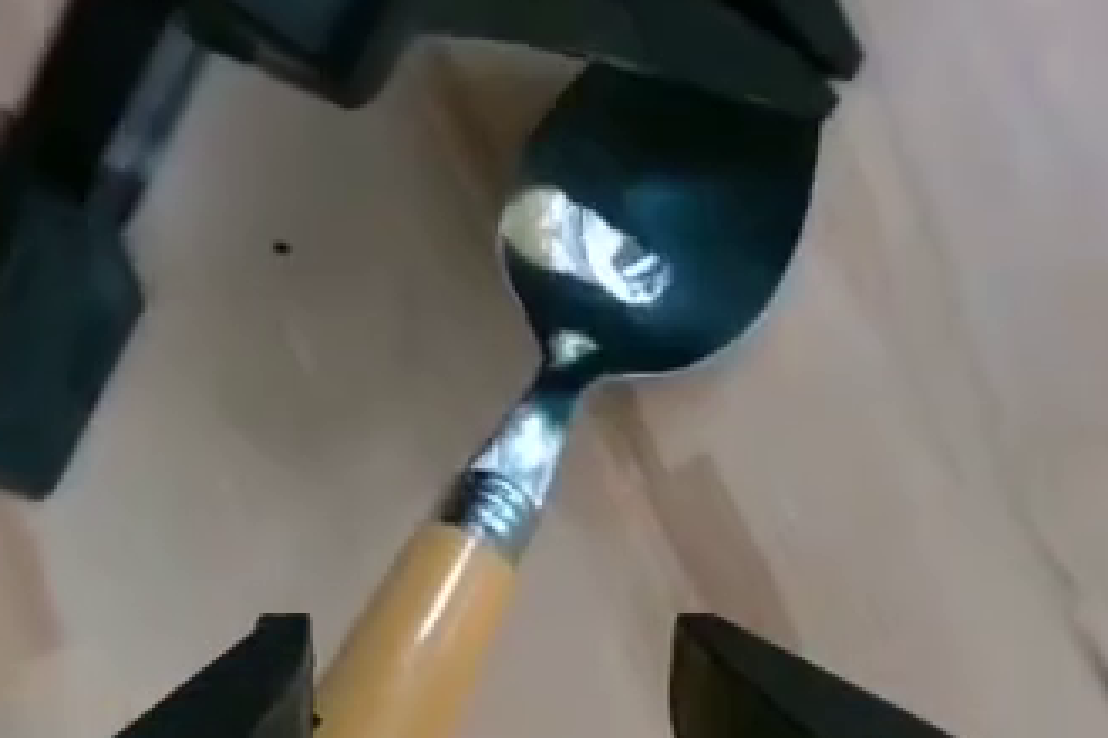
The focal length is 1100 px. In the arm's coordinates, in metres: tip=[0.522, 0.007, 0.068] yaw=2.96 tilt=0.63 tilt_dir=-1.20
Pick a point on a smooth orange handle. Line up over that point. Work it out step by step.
Smooth orange handle: at (395, 695)
Where the gripper would land: (622, 668)
Offset right in the image ≈ -0.019 m
Offset up in the image ≈ -0.003 m
Image right, in the arm's axes = (cos(yaw), sin(yaw)) = (cos(2.96), sin(2.96)) = (-0.984, 0.181)
Image up, in the arm's axes = (-sin(yaw), cos(yaw)) = (-0.181, -0.984)
Move = offset right × image right + offset up × image up = -0.019 × (-0.984, 0.181) + (-0.003) × (-0.181, -0.984) = (0.019, 0.000) m
Goal = tip + move = (0.522, 0.007) + (0.019, 0.000) = (0.541, 0.007) m
Distance to move = √(0.019² + 0.000²) = 0.019 m
Already lined up (within 0.02 m)? 0.019 < 0.02, so yes
